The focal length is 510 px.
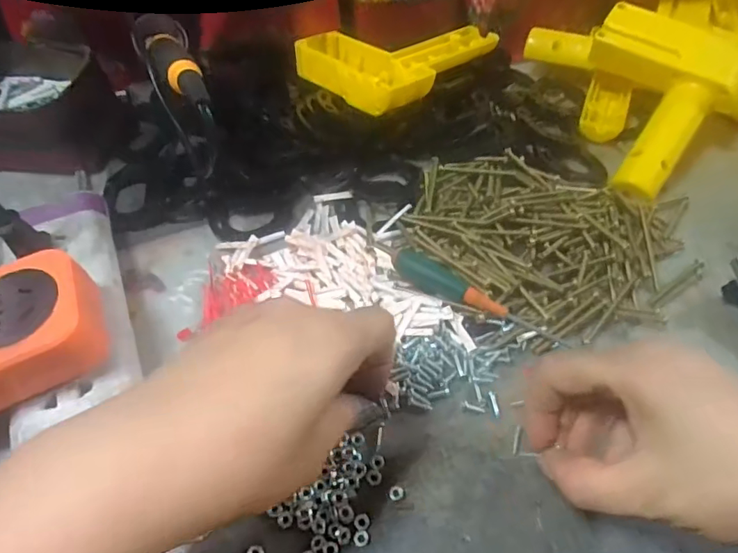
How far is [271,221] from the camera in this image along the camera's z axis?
363 mm

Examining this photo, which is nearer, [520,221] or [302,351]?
[302,351]

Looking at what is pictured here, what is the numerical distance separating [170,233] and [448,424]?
224 millimetres

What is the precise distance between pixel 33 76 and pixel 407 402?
1.269ft

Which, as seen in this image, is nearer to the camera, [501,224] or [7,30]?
[501,224]

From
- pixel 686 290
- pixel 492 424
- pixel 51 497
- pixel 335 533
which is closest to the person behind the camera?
pixel 51 497

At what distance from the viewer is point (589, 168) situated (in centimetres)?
39.8

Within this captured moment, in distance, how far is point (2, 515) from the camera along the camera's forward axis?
132mm

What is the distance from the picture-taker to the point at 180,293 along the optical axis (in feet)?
1.057

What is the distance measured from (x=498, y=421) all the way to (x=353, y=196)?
0.605 feet

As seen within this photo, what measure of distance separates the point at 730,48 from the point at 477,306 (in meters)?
0.285

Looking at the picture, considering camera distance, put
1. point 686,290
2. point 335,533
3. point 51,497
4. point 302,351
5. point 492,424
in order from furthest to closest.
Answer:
point 686,290 > point 492,424 > point 335,533 > point 302,351 > point 51,497

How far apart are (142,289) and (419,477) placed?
203mm

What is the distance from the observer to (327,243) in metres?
0.344

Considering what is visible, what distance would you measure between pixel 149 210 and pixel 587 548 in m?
0.333

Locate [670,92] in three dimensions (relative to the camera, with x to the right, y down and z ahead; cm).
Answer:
(22.7, -13.9, 38.7)

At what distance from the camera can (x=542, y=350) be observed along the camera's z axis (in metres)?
0.299

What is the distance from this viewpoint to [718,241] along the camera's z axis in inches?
14.24

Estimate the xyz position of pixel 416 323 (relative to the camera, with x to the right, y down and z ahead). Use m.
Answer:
(0.028, 0.028, 0.303)

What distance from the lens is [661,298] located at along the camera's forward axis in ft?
1.082

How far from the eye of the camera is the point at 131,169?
15.27 inches

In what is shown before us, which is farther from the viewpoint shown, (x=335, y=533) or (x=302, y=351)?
(x=335, y=533)

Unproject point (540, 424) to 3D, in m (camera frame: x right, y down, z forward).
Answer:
(0.078, 0.068, 0.235)
